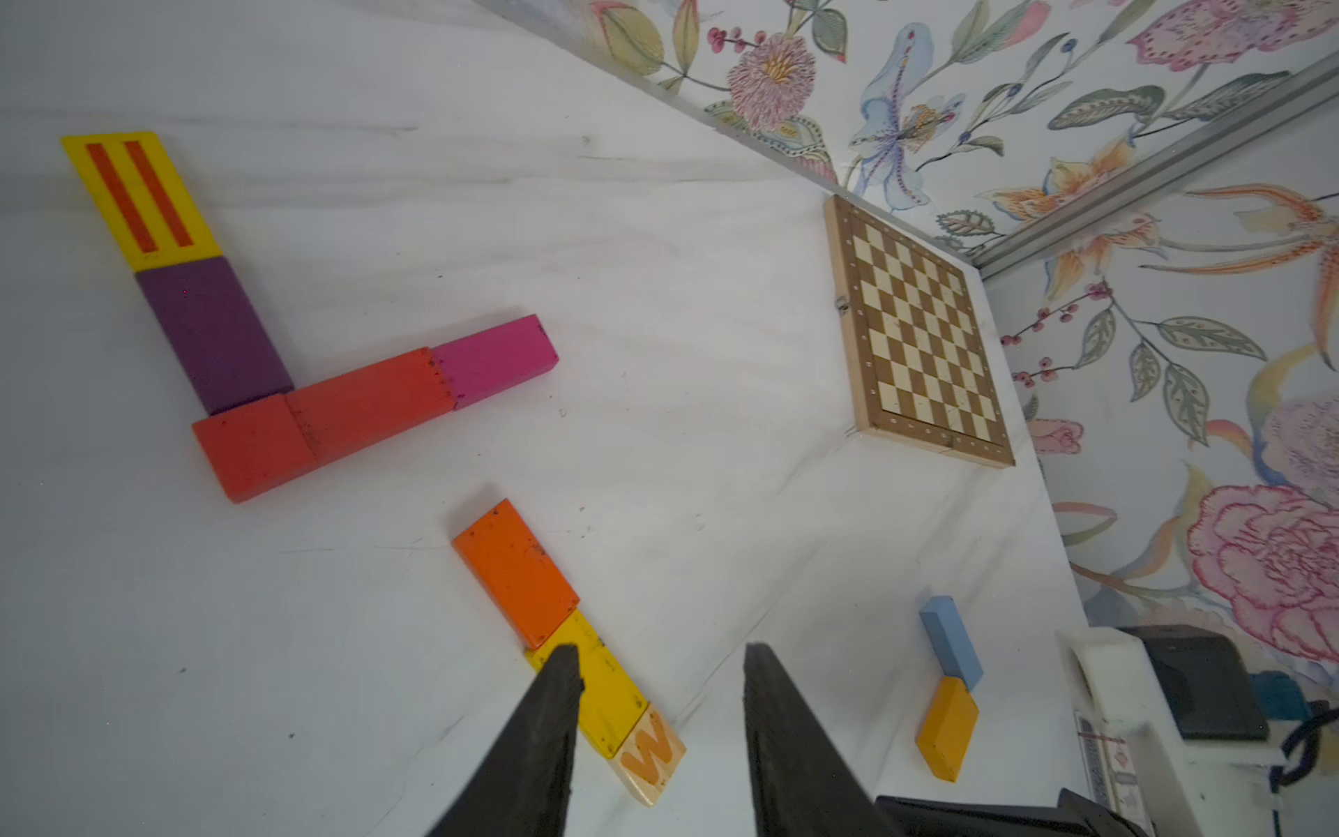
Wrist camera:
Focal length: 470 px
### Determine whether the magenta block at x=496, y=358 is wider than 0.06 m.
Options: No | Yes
No

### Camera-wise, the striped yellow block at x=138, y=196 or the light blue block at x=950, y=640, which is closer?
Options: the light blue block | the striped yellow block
the striped yellow block

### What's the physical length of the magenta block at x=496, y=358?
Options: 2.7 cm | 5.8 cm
5.8 cm

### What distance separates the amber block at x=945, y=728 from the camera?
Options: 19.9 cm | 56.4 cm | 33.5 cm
33.5 cm

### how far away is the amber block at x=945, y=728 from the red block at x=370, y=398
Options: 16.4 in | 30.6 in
16.4 in

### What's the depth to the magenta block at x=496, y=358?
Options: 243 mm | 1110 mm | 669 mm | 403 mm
243 mm

